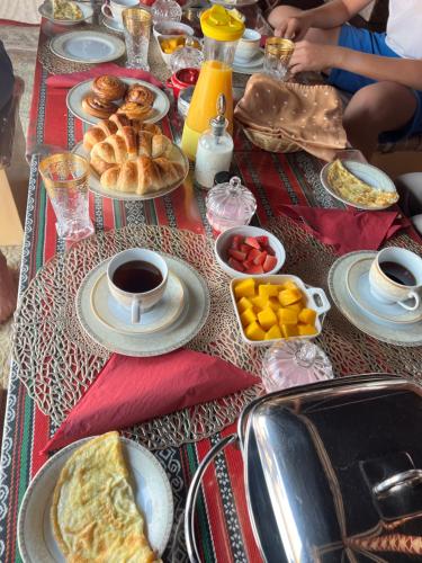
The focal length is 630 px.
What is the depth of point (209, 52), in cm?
121.9
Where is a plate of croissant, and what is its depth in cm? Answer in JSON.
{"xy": [132, 159], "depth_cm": 110.8}
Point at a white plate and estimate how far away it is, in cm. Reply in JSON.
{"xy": [159, 337], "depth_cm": 92.4}
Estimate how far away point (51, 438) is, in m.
0.818
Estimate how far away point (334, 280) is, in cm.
103.9
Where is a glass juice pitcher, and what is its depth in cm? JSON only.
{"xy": [213, 74], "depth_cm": 116.4}
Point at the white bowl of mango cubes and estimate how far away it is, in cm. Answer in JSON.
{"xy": [277, 309], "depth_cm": 95.3}
